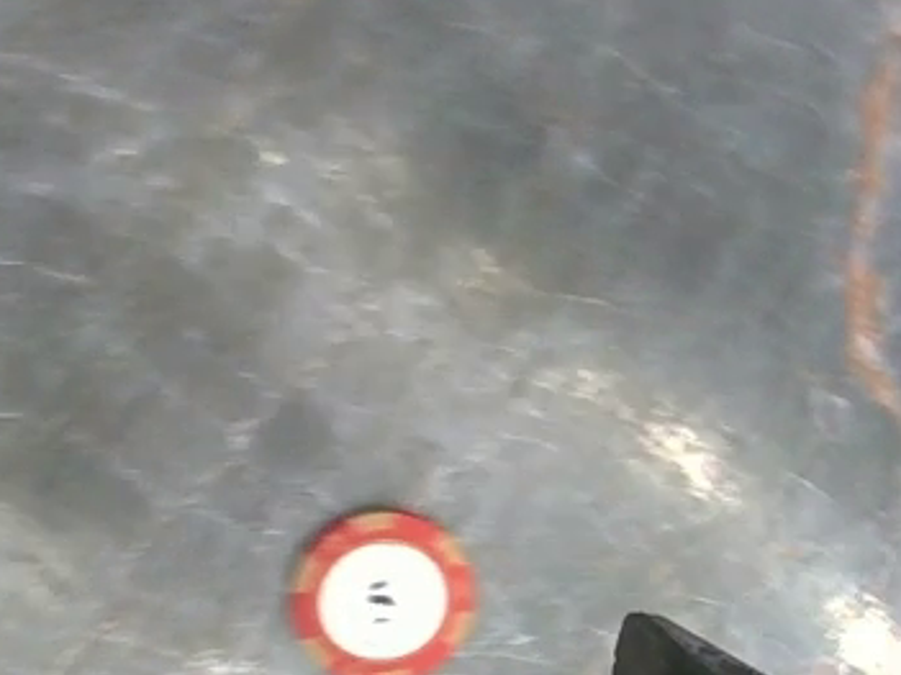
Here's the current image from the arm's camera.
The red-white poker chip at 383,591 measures 0.039 m across.
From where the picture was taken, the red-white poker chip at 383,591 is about 0.239 m away.
